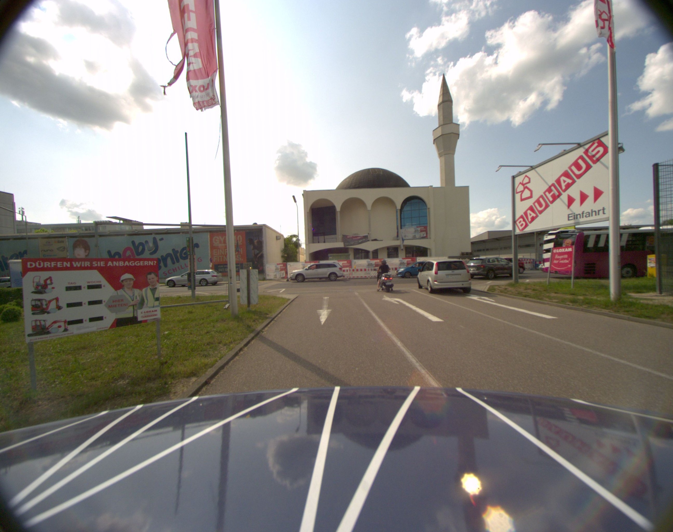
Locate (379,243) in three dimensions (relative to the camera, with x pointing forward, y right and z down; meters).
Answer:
(32.79, 5.76, -3.55)

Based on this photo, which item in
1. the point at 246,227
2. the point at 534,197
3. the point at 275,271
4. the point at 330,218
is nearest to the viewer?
the point at 534,197

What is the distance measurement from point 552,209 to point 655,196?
8.77ft

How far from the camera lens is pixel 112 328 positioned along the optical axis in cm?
338

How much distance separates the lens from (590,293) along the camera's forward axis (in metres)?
8.90

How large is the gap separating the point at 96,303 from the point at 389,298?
9.21m

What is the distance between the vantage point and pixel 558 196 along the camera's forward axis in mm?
9512

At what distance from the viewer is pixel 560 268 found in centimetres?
981

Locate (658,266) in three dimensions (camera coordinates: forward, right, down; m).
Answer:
(7.24, 9.83, -0.05)

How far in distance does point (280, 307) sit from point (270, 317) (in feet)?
4.99

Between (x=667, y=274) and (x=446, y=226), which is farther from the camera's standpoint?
(x=446, y=226)

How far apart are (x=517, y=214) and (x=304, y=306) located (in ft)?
36.6

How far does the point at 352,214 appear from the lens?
3545 cm

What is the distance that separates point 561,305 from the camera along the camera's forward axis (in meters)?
7.66

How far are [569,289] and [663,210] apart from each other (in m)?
3.58

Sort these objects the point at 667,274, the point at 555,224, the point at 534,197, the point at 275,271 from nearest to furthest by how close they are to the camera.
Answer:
the point at 667,274 < the point at 555,224 < the point at 534,197 < the point at 275,271

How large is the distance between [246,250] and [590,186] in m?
32.5

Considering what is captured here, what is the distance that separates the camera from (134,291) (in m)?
3.56

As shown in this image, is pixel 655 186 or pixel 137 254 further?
pixel 137 254

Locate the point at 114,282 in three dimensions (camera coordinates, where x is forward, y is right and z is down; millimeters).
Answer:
(3409, -3226, 194)

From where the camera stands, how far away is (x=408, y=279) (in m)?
20.2

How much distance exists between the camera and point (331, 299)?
36.2 feet

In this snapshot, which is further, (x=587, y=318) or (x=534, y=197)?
(x=534, y=197)
